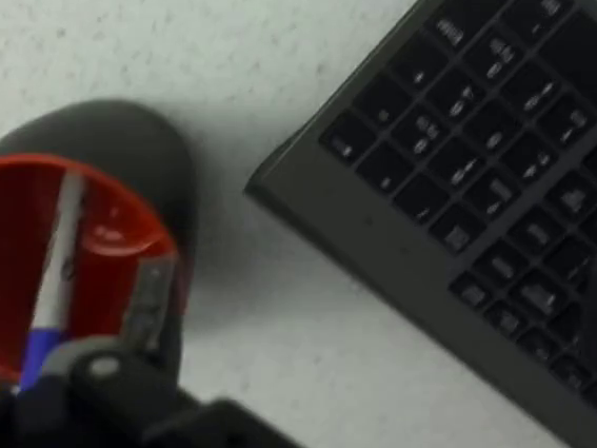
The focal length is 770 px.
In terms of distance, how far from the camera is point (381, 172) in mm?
292

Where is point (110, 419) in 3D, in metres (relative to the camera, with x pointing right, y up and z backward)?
(-0.026, -0.026, -0.104)

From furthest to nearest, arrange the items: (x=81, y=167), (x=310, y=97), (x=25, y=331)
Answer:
(x=310, y=97) > (x=25, y=331) > (x=81, y=167)

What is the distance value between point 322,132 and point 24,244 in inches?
4.94

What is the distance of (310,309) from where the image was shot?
1.115ft

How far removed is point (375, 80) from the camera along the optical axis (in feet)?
0.924

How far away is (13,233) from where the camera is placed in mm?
293

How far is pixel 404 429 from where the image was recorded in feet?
1.202

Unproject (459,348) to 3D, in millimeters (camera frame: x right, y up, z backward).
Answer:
(65, -50, -324)

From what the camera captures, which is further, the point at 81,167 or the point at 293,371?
the point at 293,371

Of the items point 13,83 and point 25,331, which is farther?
point 13,83

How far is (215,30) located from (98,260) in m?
0.108

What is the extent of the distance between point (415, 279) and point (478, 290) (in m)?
0.025

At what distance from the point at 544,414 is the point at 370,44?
0.173 meters

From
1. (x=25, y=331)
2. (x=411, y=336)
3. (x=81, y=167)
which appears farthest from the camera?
(x=411, y=336)

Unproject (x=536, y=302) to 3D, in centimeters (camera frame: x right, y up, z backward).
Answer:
(9.3, -3.0, -31.5)

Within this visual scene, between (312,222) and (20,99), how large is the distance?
5.03 inches

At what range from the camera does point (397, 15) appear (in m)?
0.284

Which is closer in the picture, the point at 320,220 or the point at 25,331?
the point at 25,331

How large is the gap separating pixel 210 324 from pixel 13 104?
0.417 ft

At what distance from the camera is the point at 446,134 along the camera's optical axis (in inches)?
11.39

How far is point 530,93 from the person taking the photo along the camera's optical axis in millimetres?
286

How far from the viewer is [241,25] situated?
0.944 ft
